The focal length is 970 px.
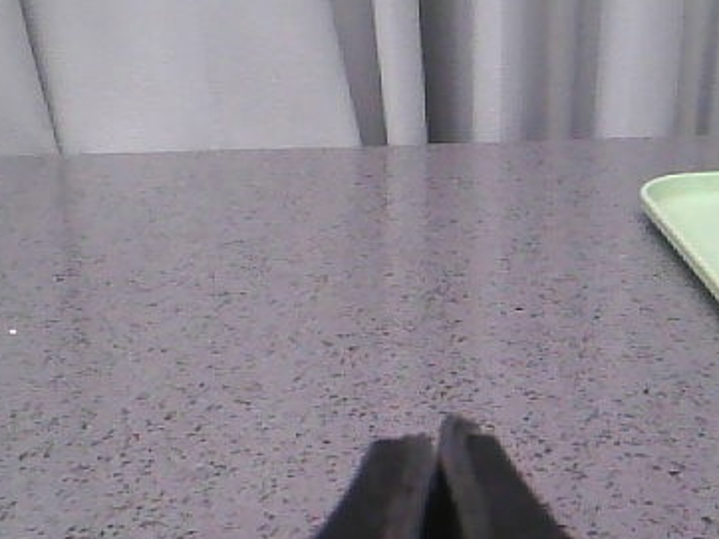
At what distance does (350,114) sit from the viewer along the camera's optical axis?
0.643 metres

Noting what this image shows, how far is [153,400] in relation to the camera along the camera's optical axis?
334 millimetres

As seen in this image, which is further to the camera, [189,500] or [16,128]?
[16,128]

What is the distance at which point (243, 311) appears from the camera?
400mm

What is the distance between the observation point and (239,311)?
15.77 inches

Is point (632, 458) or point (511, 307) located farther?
point (511, 307)

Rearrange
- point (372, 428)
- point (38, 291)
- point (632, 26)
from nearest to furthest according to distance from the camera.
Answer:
point (372, 428) < point (38, 291) < point (632, 26)

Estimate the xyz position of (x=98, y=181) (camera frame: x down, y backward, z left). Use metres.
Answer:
(-0.051, -0.587, 0.153)

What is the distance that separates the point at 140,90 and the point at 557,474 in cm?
44.8

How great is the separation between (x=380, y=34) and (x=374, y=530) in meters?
0.560

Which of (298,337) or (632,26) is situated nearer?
(298,337)

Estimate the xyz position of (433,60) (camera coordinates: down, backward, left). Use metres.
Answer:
(-0.138, -0.644, -0.049)

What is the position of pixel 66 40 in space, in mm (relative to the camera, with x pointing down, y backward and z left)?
(-143, -632, 183)

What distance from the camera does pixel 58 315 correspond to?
407mm

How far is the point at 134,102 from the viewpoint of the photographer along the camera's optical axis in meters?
0.643

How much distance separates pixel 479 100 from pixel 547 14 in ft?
0.234

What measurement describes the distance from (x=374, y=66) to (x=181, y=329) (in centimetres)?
31.1

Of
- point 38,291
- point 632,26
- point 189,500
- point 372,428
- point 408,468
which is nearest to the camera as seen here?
point 408,468

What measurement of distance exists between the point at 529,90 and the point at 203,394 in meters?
0.388

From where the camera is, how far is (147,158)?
0.637m

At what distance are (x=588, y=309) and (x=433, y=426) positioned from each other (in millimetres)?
107

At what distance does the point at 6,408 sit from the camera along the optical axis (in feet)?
1.102

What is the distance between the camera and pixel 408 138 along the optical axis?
25.34 inches
